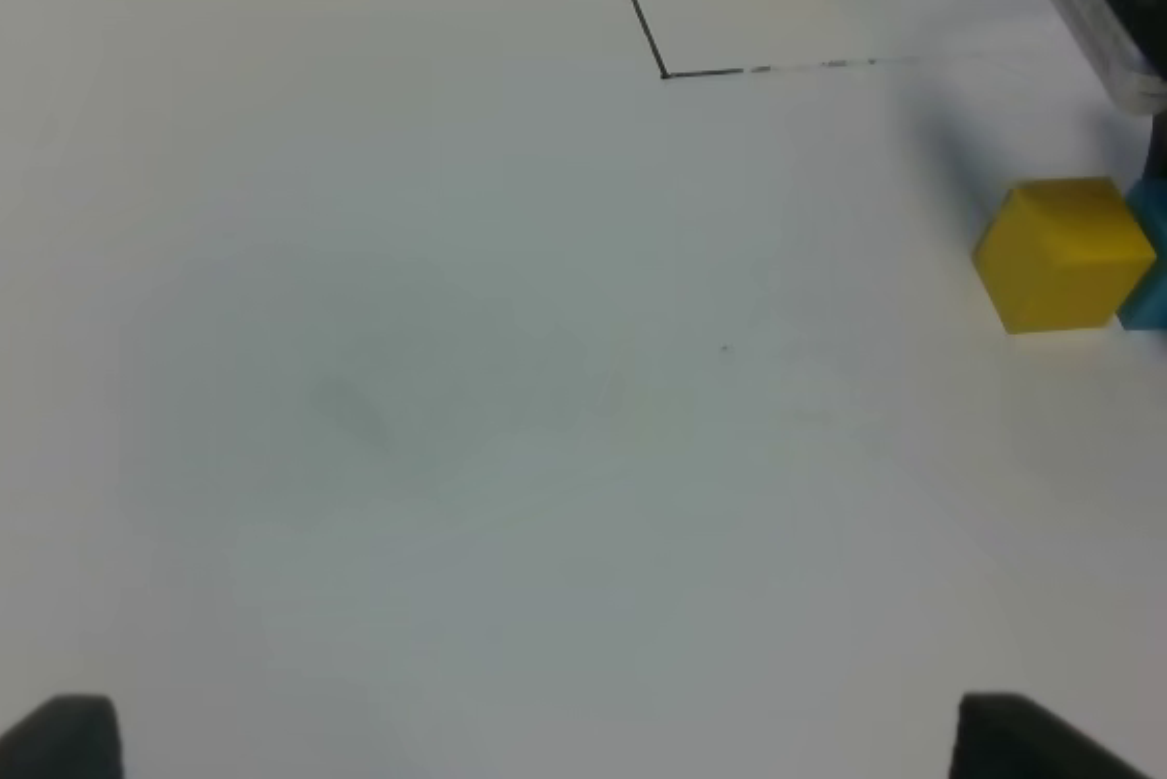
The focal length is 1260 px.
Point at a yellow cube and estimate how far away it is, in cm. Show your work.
Pixel: (1064, 254)
Opposite edges: (1059, 182), (1068, 327)
Span in pixels = √((1068 − 1059)² + (327 − 182)²) = 145 px
Physical span ≈ 5.2 cm
Depth = focal length × physical span ÷ span in pixels = 1260 × 5.2 ÷ 145 = 45.2 cm
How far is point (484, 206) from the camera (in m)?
0.477
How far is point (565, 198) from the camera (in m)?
0.483
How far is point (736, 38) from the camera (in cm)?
54.5
